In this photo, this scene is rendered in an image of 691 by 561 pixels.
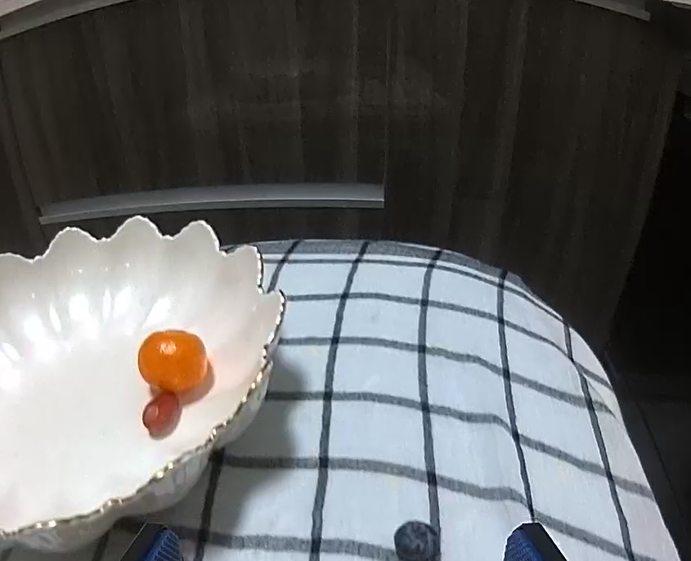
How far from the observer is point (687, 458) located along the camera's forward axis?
579 mm

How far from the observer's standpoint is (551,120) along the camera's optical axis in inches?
25.75

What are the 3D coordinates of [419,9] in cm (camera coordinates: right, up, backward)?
(9.3, 36.0, -59.0)

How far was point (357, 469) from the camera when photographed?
261 millimetres

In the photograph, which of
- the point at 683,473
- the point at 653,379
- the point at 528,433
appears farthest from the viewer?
the point at 653,379

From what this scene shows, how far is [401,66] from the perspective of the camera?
635 mm

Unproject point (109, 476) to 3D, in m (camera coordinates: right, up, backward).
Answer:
(-0.136, -0.106, -0.249)

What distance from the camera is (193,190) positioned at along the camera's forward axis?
748 millimetres

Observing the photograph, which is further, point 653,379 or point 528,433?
point 653,379

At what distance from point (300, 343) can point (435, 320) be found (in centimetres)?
10.1

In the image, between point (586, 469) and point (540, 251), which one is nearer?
point (586, 469)

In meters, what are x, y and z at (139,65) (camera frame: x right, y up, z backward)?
(-0.287, 0.322, -0.639)

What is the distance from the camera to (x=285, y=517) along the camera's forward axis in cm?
23.6

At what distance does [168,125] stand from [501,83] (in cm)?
46.8

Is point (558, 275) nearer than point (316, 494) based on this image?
No

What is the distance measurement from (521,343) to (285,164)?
0.483m

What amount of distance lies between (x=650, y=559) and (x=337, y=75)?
637mm

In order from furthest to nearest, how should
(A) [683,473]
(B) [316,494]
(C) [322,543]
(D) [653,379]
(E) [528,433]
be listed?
(D) [653,379]
(A) [683,473]
(E) [528,433]
(B) [316,494]
(C) [322,543]

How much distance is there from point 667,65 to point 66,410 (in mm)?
808

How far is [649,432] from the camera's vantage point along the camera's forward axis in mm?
651

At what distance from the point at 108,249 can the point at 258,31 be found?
39.5 cm

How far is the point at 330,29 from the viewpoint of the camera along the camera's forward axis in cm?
61.3

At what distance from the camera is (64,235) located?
0.374 m
